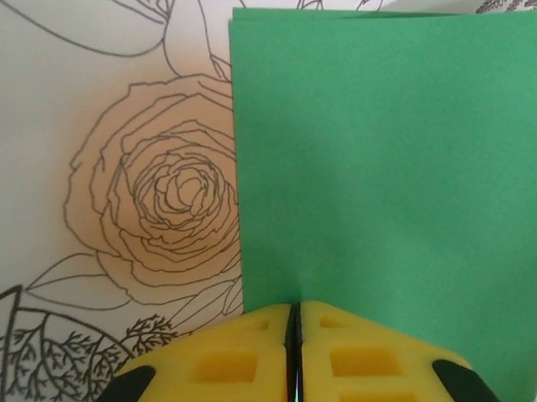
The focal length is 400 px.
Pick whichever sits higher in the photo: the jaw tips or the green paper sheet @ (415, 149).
The green paper sheet @ (415, 149).

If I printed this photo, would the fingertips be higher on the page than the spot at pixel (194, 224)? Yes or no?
No.

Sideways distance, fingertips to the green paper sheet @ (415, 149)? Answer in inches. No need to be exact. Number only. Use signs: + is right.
1

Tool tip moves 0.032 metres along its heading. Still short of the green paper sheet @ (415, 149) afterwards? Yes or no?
No.

